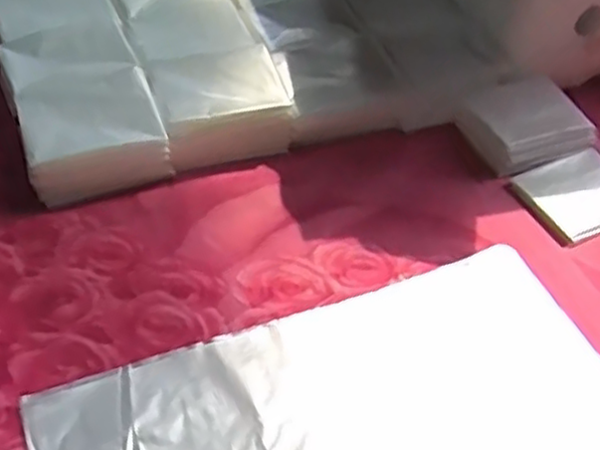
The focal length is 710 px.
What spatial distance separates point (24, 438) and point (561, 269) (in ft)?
1.079

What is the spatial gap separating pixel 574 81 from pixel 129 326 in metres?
0.396

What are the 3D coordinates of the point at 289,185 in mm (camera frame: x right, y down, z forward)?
(-7, -27, 478)

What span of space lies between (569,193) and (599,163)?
0.140 ft

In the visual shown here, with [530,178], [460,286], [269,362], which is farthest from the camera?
[530,178]

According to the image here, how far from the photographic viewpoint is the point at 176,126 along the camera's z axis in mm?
457

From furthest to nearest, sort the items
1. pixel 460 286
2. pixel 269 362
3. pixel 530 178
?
pixel 530 178, pixel 460 286, pixel 269 362

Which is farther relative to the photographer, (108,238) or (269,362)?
(108,238)

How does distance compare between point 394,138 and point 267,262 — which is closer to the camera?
point 267,262

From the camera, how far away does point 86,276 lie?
16.55 inches

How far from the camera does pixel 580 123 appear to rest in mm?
508

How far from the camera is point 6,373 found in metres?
0.369

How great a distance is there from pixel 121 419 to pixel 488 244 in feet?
0.821

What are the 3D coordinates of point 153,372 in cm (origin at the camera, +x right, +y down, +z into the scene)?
(-7.8, 7.9, 37.7)

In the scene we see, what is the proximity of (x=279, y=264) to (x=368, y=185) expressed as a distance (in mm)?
94

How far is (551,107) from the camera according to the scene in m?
0.519

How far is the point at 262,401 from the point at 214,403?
0.082ft

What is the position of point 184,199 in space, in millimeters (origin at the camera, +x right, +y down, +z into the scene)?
(-76, -17, 463)

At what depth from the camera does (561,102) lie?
0.520m

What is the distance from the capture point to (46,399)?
359 mm

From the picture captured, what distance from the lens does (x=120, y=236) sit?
1.435ft

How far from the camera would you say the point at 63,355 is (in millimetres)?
378

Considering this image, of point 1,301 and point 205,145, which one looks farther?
point 205,145
